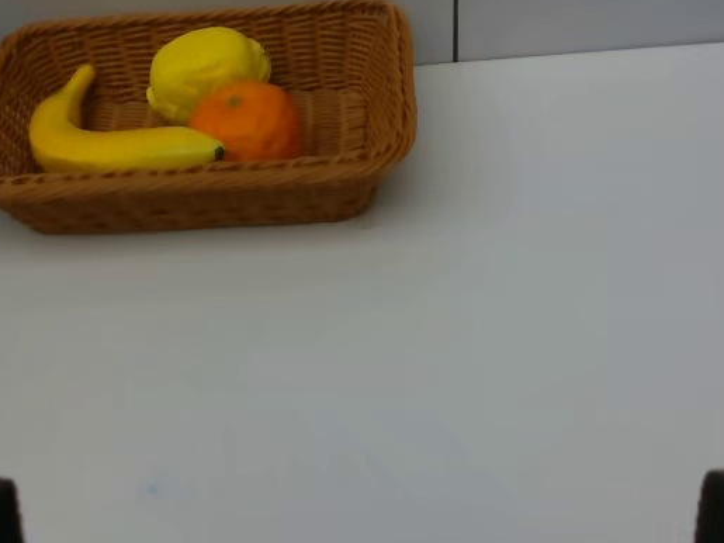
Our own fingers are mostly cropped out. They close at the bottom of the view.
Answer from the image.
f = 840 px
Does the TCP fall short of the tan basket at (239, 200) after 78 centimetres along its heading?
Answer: Nope
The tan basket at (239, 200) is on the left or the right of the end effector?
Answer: Left
